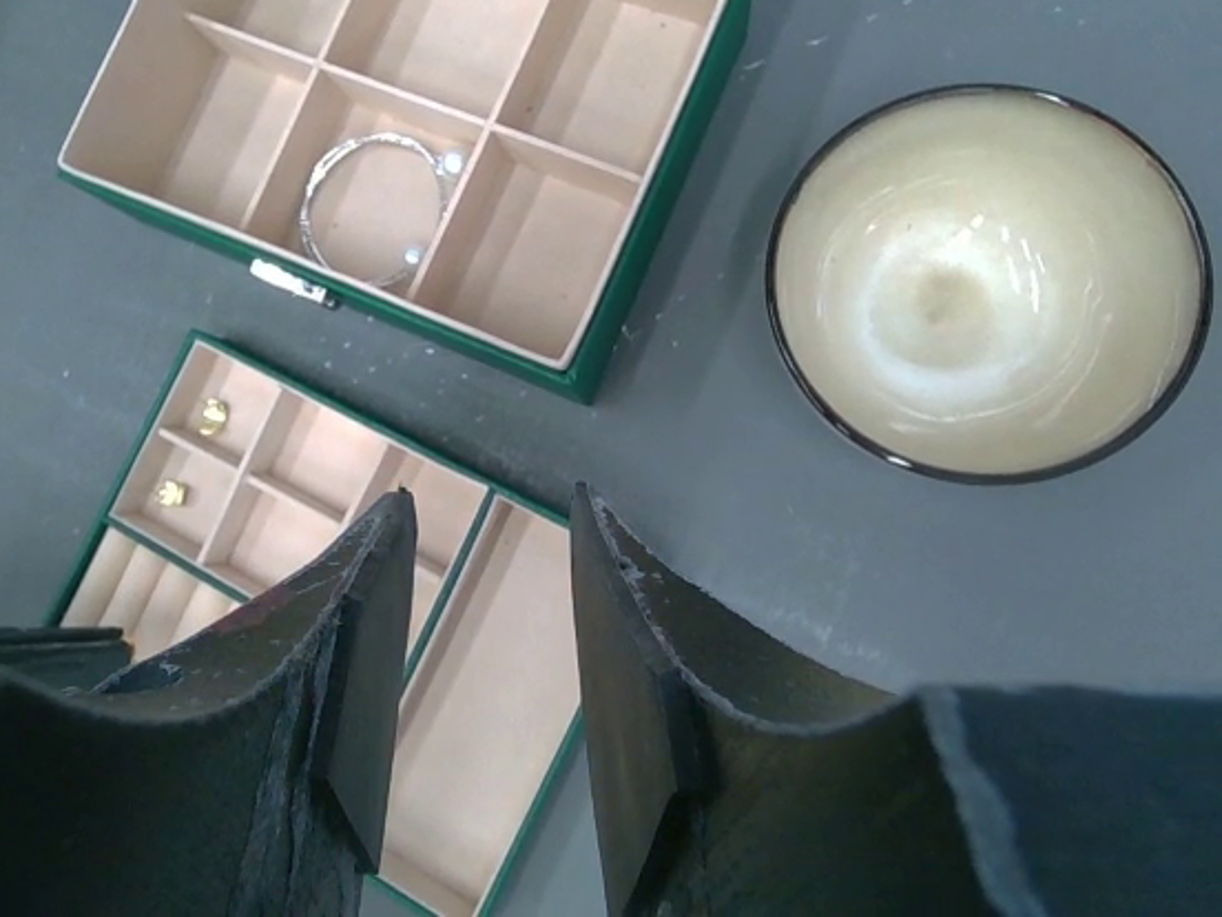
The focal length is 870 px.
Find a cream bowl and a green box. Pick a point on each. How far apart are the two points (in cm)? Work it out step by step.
Cream bowl: at (988, 273), depth ≈ 31.7 cm
Green box: at (530, 14), depth ≈ 37.6 cm
Offset across the image ≈ 20.7 cm
Depth offset = 37.6 − 31.7 = 5.9 cm
Total distance = √(offset across the image² + depth offset²) = √(20.7² + 5.9²) = 21.5 cm
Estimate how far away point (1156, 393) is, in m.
0.258
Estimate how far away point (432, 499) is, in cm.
35.5
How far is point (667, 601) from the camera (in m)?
0.096
